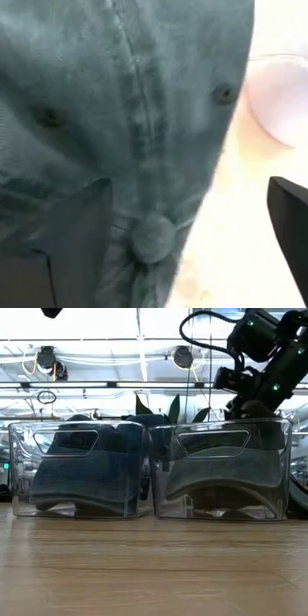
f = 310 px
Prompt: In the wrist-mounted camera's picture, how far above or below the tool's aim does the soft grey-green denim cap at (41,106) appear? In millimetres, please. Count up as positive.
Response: +31

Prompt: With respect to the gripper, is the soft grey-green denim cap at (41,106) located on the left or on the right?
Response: left

